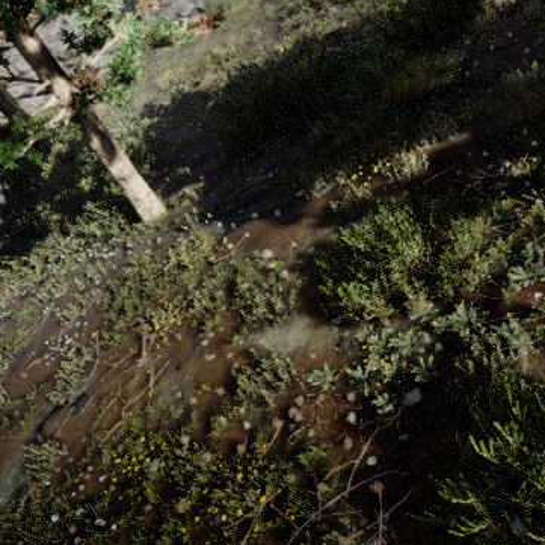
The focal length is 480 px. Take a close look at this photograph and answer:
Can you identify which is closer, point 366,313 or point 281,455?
point 281,455

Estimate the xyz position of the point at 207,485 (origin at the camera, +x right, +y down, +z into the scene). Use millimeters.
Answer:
(-473, 1602, 3634)

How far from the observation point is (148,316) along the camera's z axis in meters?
5.31

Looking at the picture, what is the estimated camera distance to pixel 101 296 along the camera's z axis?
6.60 m

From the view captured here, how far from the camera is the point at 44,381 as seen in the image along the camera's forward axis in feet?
19.1

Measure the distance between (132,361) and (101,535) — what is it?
1733 mm

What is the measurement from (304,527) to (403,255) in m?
2.03

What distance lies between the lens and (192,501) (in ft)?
11.8

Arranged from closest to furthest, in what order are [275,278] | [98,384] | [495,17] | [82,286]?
[275,278] < [98,384] < [495,17] < [82,286]

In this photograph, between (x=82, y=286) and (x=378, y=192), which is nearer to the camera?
(x=378, y=192)

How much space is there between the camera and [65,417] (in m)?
4.97

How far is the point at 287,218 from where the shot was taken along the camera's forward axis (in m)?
5.45

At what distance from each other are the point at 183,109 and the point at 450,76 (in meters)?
6.29

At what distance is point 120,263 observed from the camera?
7.13 m

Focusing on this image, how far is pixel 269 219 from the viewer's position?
223 inches

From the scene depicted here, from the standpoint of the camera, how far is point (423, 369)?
3.34 metres

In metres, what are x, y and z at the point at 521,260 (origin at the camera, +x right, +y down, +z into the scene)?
(1.95, -0.09, 3.62)

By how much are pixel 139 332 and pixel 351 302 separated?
246 cm

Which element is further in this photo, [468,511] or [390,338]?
[390,338]

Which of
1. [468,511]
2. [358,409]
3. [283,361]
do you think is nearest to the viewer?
[468,511]

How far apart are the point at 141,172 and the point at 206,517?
688 cm

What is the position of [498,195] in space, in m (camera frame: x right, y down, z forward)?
(1.98, -0.67, 4.07)

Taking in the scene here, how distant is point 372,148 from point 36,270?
603 centimetres
